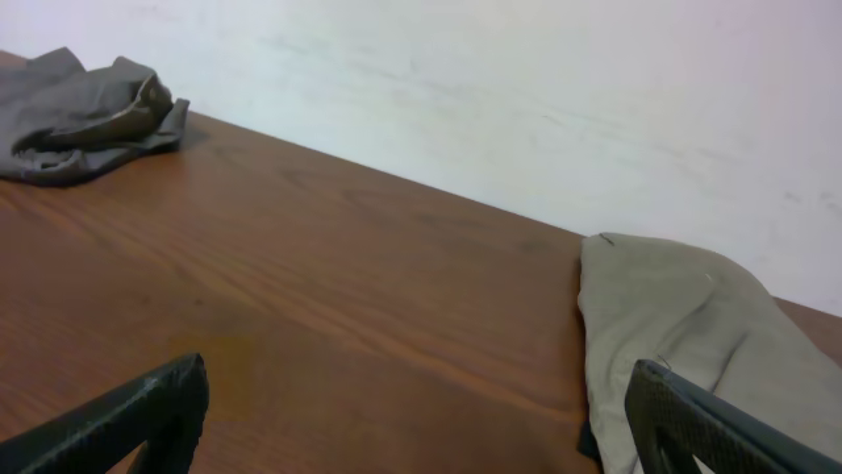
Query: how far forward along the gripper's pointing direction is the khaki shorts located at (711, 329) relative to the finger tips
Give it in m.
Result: 0.226
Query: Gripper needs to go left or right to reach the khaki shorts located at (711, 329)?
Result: right
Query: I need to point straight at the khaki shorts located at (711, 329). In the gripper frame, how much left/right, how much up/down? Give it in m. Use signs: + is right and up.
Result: [0.250, -0.153]
